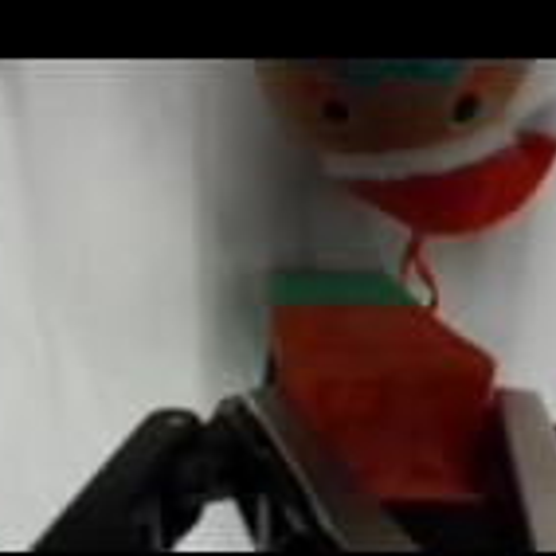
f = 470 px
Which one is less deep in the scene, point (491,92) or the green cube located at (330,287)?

Point (491,92)

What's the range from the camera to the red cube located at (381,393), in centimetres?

10.8 cm

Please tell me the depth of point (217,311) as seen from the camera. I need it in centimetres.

22.7 cm

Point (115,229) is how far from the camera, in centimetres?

21.7 cm

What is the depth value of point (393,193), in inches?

6.5 in

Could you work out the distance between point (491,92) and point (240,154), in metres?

0.104 m

